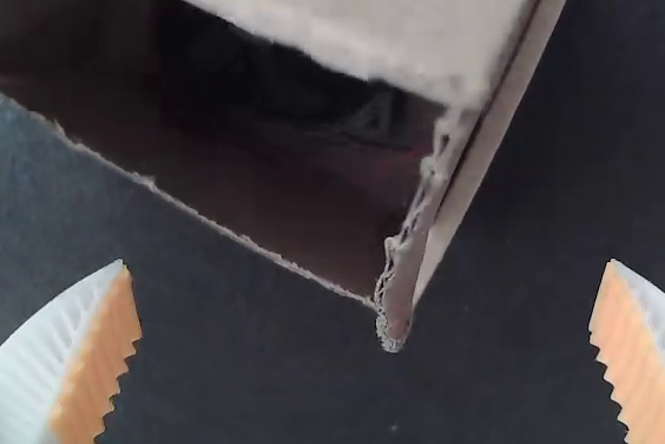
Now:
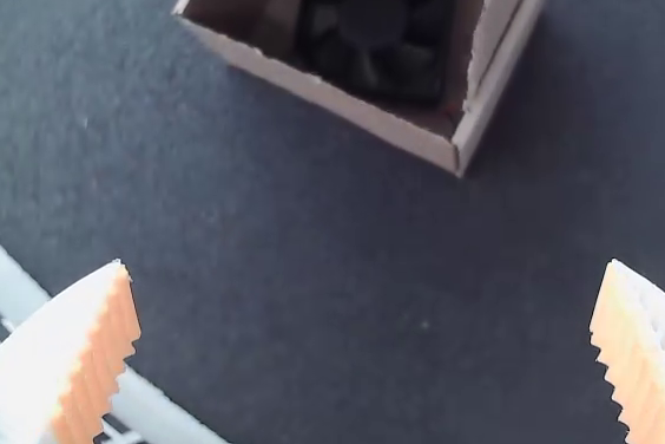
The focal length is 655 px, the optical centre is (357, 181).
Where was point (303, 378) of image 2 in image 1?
out of view
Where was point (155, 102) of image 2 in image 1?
[18, 117]
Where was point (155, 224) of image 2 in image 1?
[46, 280]
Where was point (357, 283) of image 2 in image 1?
[300, 373]
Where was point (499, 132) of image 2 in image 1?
[504, 161]
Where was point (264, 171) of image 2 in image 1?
[158, 218]
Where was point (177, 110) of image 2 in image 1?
[43, 128]
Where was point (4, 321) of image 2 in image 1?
out of view
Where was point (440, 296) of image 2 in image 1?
[413, 395]
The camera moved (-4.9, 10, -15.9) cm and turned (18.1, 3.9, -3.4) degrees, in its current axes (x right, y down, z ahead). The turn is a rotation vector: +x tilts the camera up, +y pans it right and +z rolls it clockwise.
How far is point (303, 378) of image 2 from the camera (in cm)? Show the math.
In image 1: out of view, so can't triangulate
Estimated depth ~ 38.5 cm
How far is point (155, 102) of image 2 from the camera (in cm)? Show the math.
In image 1: (18, 117)
Lens distortion: too large to triangulate
Estimated depth ~ 42.7 cm
